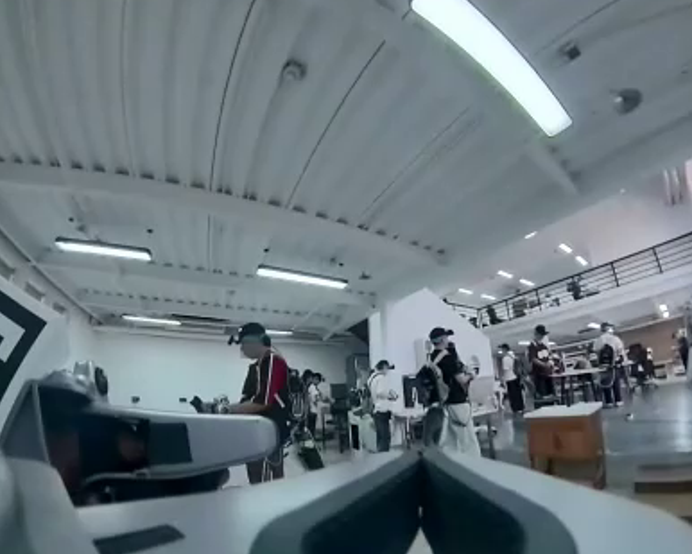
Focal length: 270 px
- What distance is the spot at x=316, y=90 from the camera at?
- Approximately 1.664 m.
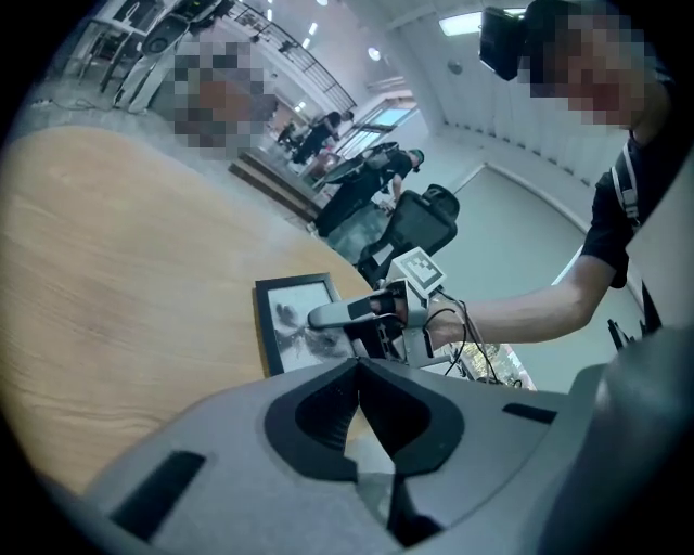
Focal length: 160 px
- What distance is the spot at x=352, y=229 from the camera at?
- Approximately 1.970 m.
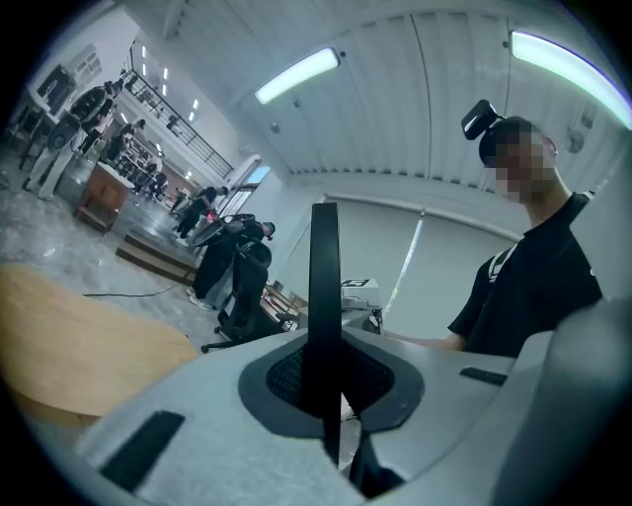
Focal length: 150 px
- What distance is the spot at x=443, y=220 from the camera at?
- Approximately 1.650 m.
